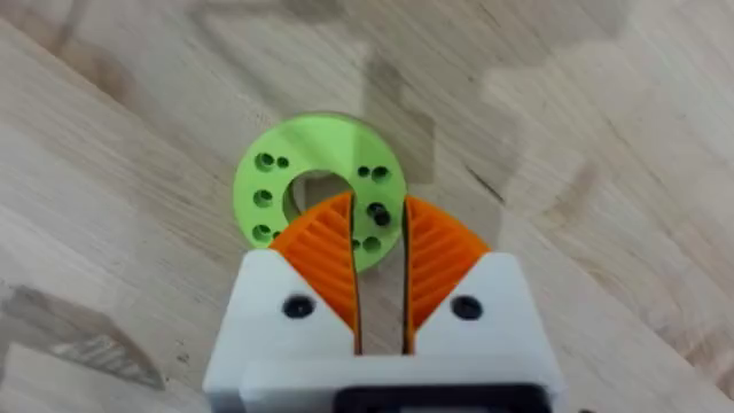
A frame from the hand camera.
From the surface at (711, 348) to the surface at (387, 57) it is 0.279 m.
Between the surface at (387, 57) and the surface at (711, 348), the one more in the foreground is the surface at (387, 57).
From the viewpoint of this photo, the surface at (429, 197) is 0.233 m away.
